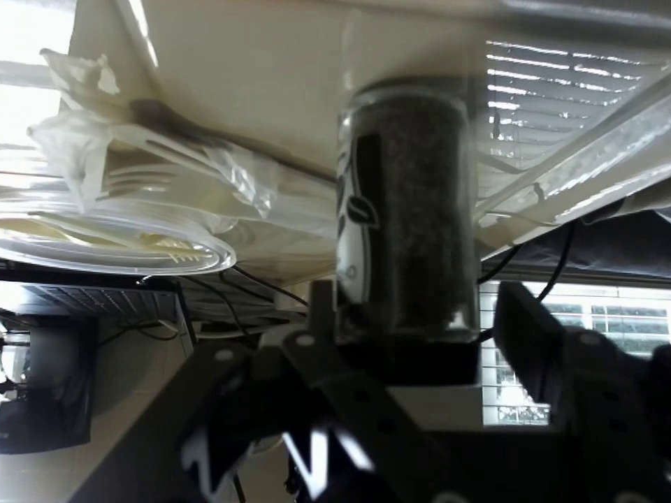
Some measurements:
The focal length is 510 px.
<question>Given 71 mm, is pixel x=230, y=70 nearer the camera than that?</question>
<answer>no</answer>
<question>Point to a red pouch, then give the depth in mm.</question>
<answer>not in view</answer>
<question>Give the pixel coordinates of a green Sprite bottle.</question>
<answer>not in the image</answer>
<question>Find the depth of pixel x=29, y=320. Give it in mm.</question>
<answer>825 mm</answer>
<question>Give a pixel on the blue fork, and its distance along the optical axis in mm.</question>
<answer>can't see any blue fork</answer>
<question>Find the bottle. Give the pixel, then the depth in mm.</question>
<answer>x=422, y=209, 144 mm</answer>
